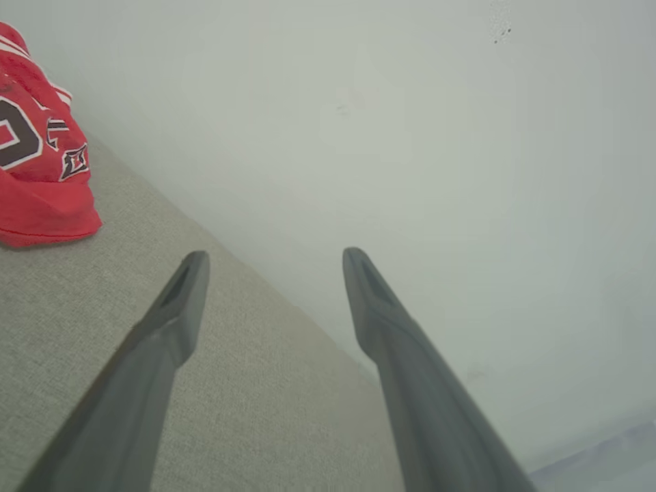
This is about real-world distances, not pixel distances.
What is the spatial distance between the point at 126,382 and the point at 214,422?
0.228m

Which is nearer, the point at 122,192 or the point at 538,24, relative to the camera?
the point at 122,192

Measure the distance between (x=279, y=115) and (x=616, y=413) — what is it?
126.2 centimetres

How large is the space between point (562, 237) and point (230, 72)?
28.57 inches

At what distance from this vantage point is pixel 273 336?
0.399 m

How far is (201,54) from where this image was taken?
0.499 meters

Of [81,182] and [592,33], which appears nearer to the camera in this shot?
[81,182]

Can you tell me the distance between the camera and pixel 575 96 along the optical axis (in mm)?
606

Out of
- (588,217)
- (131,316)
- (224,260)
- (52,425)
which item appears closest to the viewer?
(52,425)

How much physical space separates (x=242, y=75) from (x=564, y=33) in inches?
20.82

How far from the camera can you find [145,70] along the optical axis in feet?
1.638

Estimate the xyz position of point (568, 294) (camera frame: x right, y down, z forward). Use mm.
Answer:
(542, 110, 809)

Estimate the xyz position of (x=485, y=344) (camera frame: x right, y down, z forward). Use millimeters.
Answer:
(376, 237, 850)

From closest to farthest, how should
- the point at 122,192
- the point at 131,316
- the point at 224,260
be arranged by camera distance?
the point at 131,316 < the point at 122,192 < the point at 224,260

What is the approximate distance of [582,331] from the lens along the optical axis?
2.846 ft

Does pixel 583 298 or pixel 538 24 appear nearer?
pixel 538 24

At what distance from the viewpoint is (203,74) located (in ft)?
1.682

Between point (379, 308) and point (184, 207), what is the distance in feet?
1.964

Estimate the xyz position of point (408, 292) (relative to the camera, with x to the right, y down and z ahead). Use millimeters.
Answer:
(170, 99, 748)

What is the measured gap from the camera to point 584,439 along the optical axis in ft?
3.546

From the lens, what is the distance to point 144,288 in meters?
0.279

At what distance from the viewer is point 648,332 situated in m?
0.895

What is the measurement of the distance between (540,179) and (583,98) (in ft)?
0.499
